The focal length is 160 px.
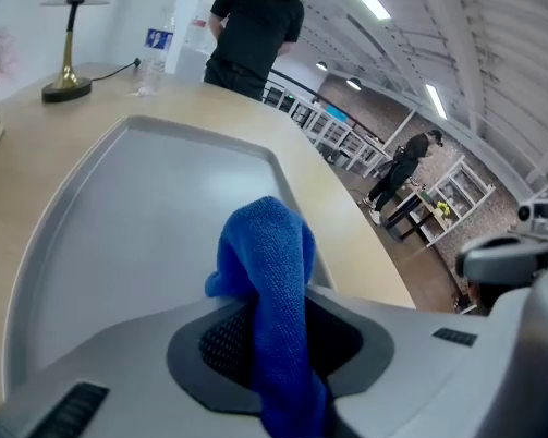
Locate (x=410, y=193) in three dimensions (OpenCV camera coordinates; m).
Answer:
(3.392, -0.587, 3.368)

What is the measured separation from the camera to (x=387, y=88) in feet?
12.107

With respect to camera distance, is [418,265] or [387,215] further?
[387,215]

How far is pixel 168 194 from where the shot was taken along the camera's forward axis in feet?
0.503

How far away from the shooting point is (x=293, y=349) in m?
0.080

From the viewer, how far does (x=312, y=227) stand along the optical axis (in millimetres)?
250

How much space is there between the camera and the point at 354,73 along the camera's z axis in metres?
4.077

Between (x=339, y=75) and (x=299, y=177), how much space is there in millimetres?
7116

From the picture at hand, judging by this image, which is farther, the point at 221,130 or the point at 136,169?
the point at 221,130

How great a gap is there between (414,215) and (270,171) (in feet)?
14.386

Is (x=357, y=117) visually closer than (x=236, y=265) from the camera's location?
No

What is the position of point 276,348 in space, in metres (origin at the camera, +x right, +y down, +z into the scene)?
(0.001, 0.073, 0.080)

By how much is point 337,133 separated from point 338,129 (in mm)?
110

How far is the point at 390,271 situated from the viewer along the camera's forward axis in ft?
0.913

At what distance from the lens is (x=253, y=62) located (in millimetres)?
644

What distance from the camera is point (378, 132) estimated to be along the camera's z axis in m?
4.212

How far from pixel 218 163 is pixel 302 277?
0.197m

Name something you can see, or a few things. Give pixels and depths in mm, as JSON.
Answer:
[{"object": "blue cloth", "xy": [270, 258], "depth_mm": 91}]
